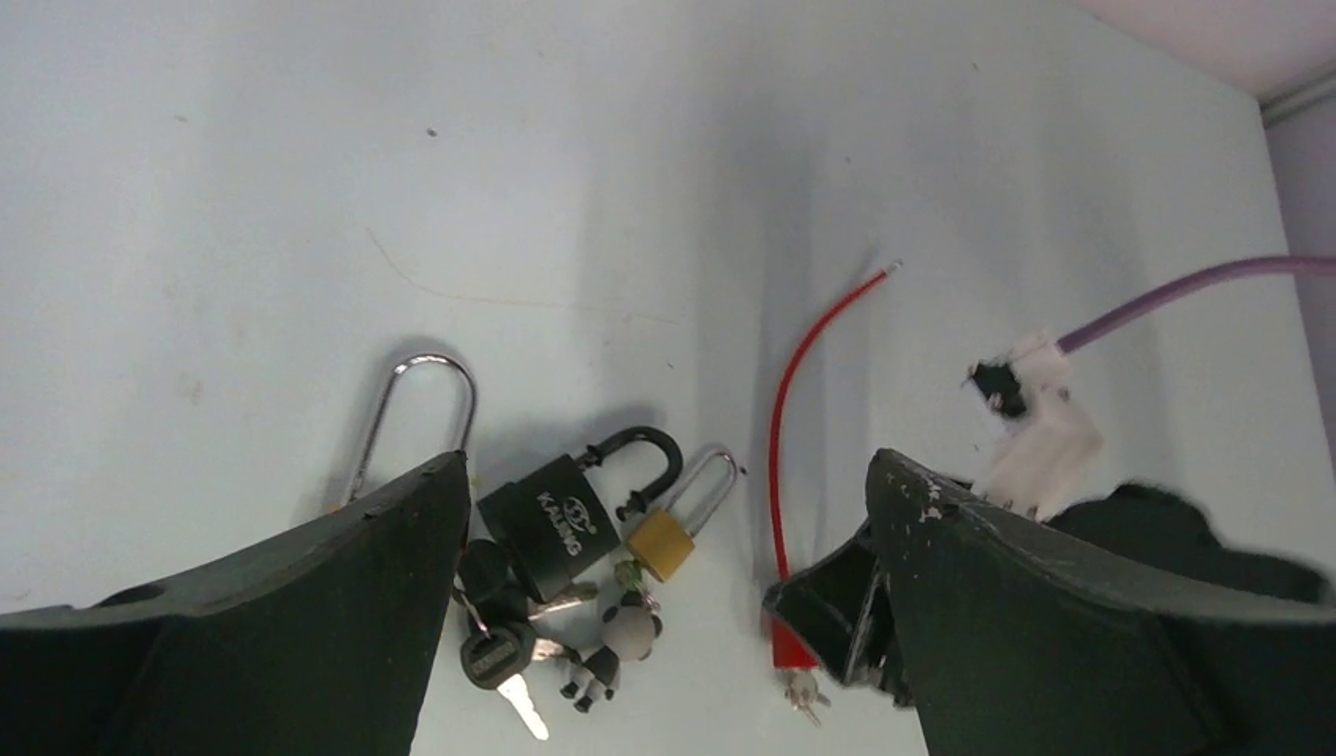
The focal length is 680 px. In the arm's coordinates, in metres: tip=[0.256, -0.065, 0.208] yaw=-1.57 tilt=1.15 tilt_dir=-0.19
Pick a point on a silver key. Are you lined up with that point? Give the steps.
Silver key: pixel (512, 689)
Where the gripper would land if lowered straight down: (514, 507)
Error right in the picture ≈ 0.007 m
Error up in the picture ≈ -0.081 m
Picture right, in the arm's axes = (cos(yaw), sin(yaw)) = (cos(-1.57), sin(-1.57)) = (0.001, -1.000)
Picture up, in the arm's axes = (-sin(yaw), cos(yaw)) = (1.000, 0.001)
Move = error right × picture right + error up × picture up = 0.007 × (0.001, -1.000) + (-0.081) × (1.000, 0.001) = (-0.081, -0.007) m
Goal = tip + move = (0.256, -0.065) + (-0.081, -0.007) = (0.175, -0.072) m
Length of the move = √((-0.081)² + (-0.007)²) = 0.081 m
Lined up (within 0.02 m)? 0.081 ≥ 0.02, so no
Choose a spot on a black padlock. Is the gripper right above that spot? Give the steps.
Black padlock: pixel (544, 515)
Where the gripper would land if lowered straight down: (514, 507)
Error right in the picture ≈ 0.013 m
Error up in the picture ≈ -0.004 m
Picture right, in the arm's axes = (cos(yaw), sin(yaw)) = (cos(-1.57), sin(-1.57)) = (0.001, -1.000)
Picture up, in the arm's axes = (-sin(yaw), cos(yaw)) = (1.000, 0.001)
Move = error right × picture right + error up × picture up = 0.013 × (0.001, -1.000) + (-0.004) × (1.000, 0.001) = (-0.004, -0.013) m
Goal = tip + move = (0.256, -0.065) + (-0.004, -0.013) = (0.252, -0.078) m
Length of the move = √((-0.004)² + (-0.013)²) = 0.014 m
Lined up (within 0.02 m)? 0.014 < 0.02, so yes
